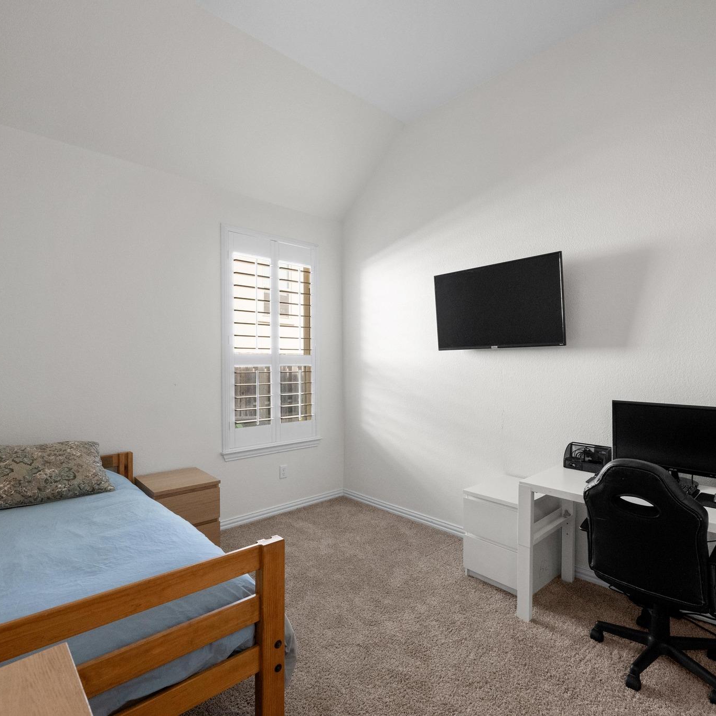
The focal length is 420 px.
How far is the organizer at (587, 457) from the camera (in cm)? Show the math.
Edges: (564, 453), (611, 460)
True span ≈ 27.6 cm
Span in the image = √((611 - 564)² + (460 - 453)²) = 48 px
Distance from the camera = focal length · true span / span in the image = 420 · 27.6 / 48 = 241.5 cm
